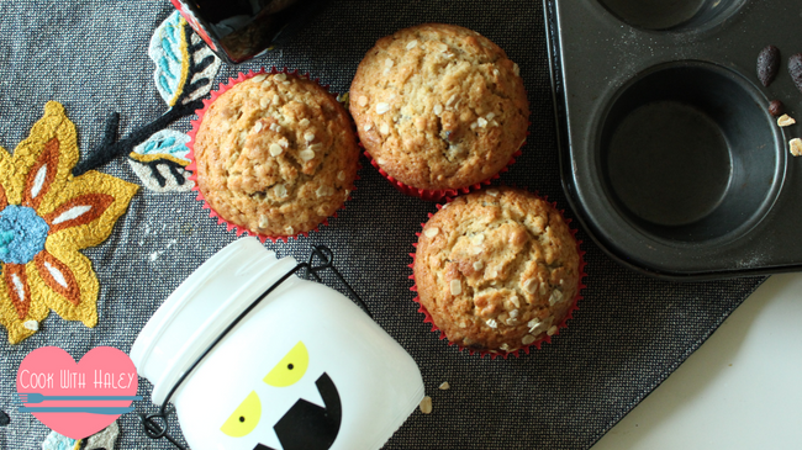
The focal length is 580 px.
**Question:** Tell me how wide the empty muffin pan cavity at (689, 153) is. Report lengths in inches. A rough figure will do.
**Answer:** I'd put it at 3 in.

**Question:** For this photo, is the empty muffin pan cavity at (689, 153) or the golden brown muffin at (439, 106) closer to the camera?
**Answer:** The golden brown muffin is closest.

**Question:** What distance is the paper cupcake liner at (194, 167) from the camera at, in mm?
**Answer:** 214 mm.

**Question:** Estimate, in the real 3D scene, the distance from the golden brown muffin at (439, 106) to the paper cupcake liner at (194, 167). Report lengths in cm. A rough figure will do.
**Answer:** Just about 9 cm.

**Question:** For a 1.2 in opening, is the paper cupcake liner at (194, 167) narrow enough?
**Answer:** no

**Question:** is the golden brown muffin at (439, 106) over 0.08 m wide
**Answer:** no

